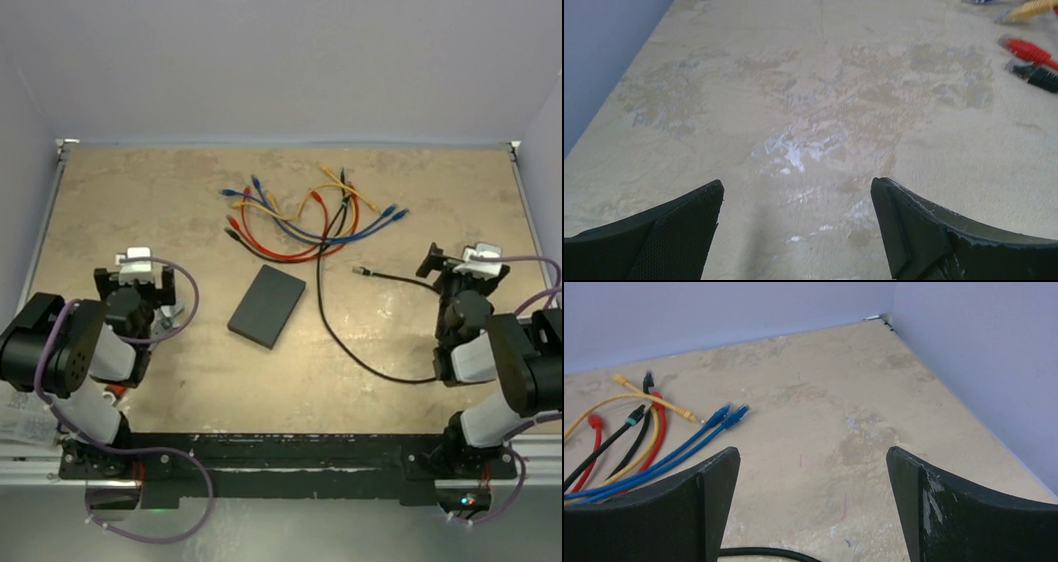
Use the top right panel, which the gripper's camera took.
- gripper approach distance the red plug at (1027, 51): 12.8 cm
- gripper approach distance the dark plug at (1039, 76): 9.9 cm
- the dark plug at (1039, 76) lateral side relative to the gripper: right
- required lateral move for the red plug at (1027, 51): right
